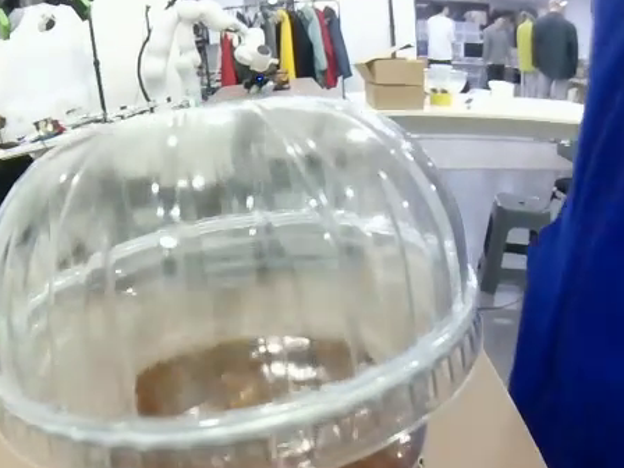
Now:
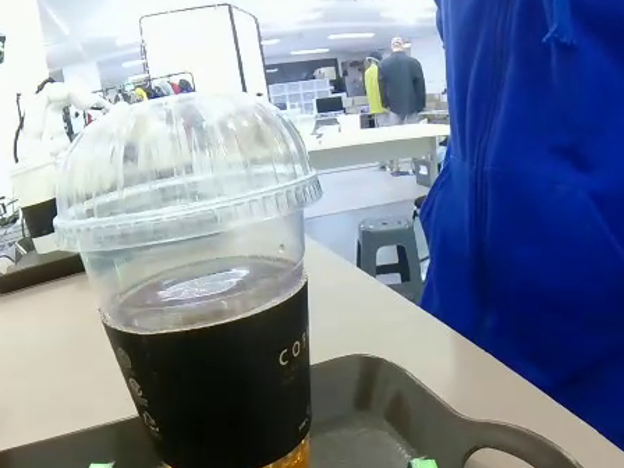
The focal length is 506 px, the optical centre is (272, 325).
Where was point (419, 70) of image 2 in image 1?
[574, 34]
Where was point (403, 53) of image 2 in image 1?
[560, 14]
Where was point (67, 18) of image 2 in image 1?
out of view
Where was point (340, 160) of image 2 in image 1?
[486, 131]
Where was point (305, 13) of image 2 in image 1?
out of view
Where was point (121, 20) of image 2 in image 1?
out of view
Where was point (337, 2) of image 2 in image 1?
out of view
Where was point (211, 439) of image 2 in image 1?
out of view
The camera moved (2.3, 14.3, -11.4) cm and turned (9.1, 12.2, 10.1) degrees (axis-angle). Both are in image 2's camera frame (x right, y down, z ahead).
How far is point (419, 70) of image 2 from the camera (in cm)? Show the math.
Match in image 1: (574, 34)
Lens distortion: too large to triangulate
Depth by eye ≈ 539.2 cm
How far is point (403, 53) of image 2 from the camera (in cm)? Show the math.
Match in image 1: (560, 14)
Lens distortion: too large to triangulate
Depth by eye ≈ 534.9 cm
